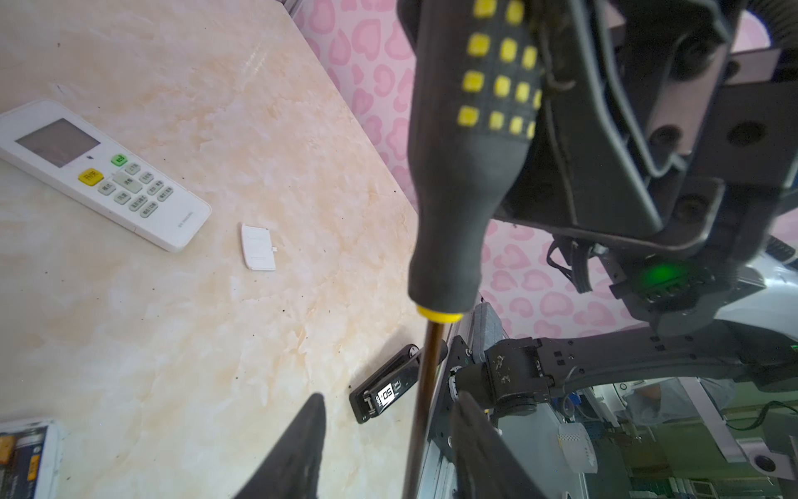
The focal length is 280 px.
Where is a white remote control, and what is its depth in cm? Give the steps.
Position in the image: (126, 201)
Edge pixels: (82, 203), (117, 142)
Apparent size = √((117 - 82)² + (203 - 142)²) = 70 px
Real size ≈ 5.7 cm
Depth = focal length · real size / apparent size = 280 · 5.7 / 70 = 22.8 cm
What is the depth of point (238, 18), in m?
0.46
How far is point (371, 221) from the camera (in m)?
0.50
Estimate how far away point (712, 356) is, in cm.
28.4
